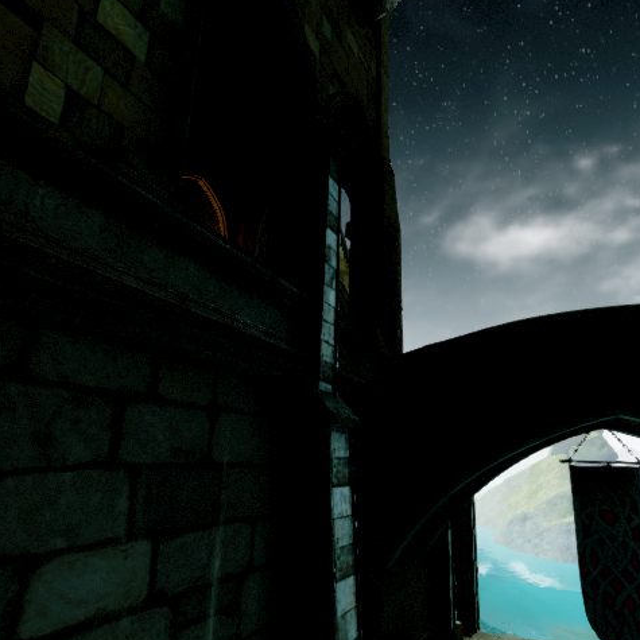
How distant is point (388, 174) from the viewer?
1042 cm

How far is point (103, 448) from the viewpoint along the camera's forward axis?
3.62 meters

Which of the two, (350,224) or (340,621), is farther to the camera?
(350,224)

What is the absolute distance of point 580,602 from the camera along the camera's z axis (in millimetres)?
39594

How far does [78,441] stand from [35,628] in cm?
130

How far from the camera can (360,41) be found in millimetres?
10424

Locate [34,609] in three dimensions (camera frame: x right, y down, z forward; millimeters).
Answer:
(-2010, 2058, 2998)

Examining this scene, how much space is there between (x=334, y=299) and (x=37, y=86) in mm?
4313

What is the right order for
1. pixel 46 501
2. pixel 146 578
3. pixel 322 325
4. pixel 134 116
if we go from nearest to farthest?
pixel 46 501
pixel 146 578
pixel 134 116
pixel 322 325

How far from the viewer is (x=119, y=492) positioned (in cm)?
367

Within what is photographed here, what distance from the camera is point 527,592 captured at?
42591mm

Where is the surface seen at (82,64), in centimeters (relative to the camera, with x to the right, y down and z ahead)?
(-206, -222, 409)

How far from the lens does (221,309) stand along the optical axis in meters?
5.01

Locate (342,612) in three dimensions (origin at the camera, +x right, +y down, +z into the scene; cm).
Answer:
(30, 367, 511)

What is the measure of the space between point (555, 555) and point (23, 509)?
58.5 meters

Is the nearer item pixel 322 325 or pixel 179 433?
pixel 179 433

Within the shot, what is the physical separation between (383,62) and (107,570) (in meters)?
12.2

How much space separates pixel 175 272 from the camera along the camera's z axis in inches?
177

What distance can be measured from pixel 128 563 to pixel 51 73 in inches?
163

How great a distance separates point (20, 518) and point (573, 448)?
3477 inches

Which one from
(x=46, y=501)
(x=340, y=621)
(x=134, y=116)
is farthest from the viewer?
(x=340, y=621)

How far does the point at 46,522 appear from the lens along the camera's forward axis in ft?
10.4
